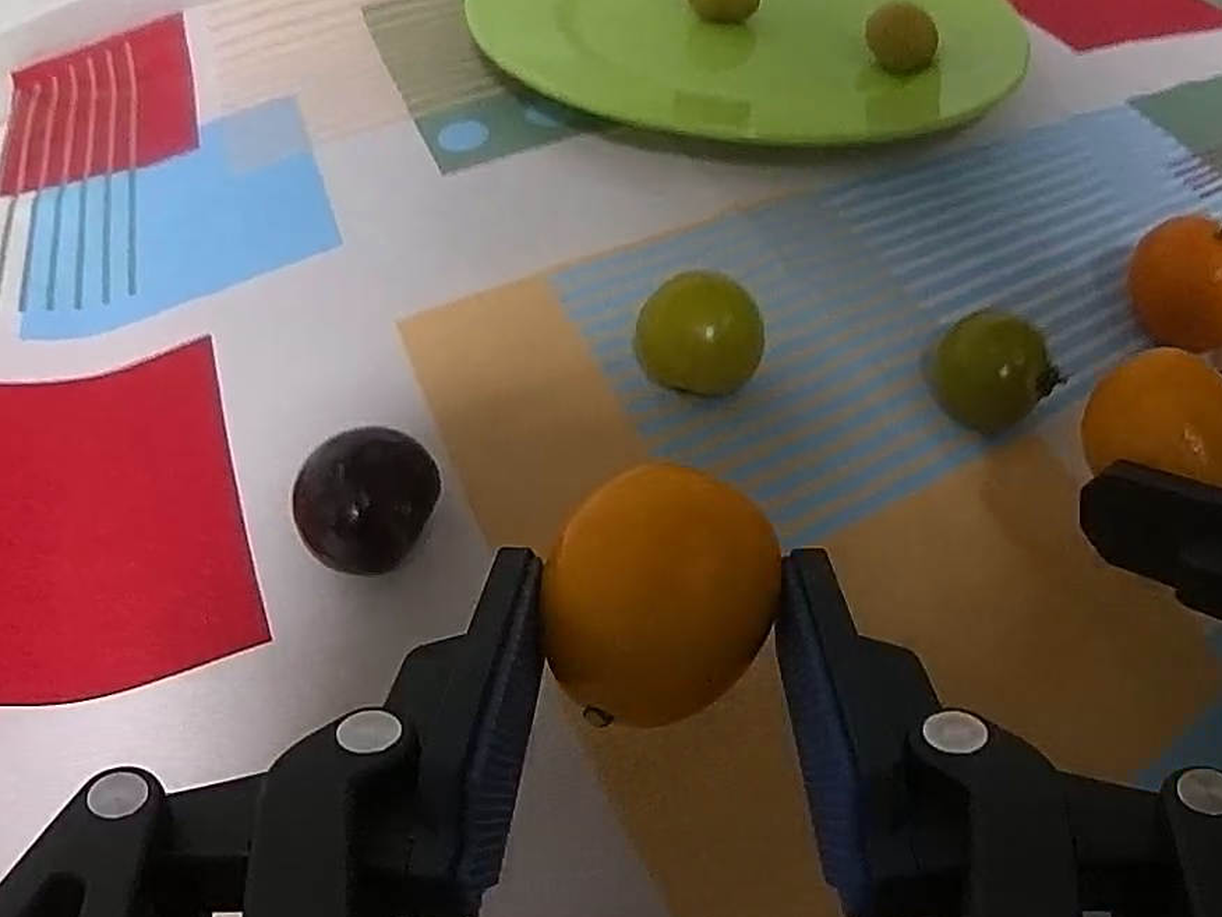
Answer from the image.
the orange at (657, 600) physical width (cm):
3
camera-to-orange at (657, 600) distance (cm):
10
